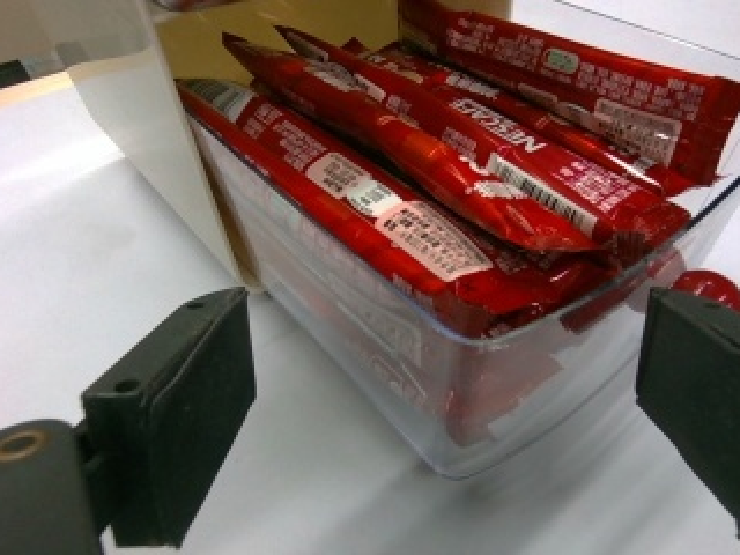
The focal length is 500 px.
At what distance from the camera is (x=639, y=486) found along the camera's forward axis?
0.427 feet

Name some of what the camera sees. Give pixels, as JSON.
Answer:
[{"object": "clear drawer", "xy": [514, 382]}, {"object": "small red knob", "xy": [711, 285]}]

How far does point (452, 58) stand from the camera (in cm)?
18.0

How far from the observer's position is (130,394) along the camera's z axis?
2.55 inches

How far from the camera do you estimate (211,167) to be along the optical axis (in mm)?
137

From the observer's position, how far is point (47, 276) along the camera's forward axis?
0.695ft

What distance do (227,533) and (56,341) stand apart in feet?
0.333

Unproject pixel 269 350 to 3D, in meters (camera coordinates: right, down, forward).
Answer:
(-0.034, 0.025, 0.175)

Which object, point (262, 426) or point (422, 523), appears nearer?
point (422, 523)

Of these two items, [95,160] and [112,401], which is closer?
[112,401]

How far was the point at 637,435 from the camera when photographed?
140 mm

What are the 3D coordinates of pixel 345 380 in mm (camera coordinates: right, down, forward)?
(-7, 33, 163)

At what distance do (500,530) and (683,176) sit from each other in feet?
0.361

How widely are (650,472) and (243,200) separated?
0.130 meters

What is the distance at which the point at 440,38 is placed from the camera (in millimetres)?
181

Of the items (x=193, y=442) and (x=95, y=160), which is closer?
(x=193, y=442)

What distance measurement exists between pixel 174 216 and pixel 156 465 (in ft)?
0.603

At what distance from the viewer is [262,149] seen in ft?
0.362
